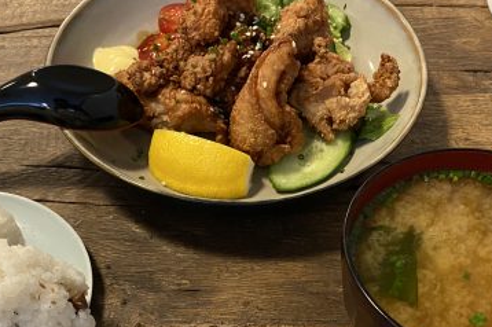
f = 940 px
Q: distance between the plate of salad at (253, 32) and the piece of fried chicken at (268, 107)? A rough figure will do. Answer: approximately 2 inches
So how far away from us is the plate of salad at (253, 32) in this picture? A rough figure will do. Answer: approximately 19 inches
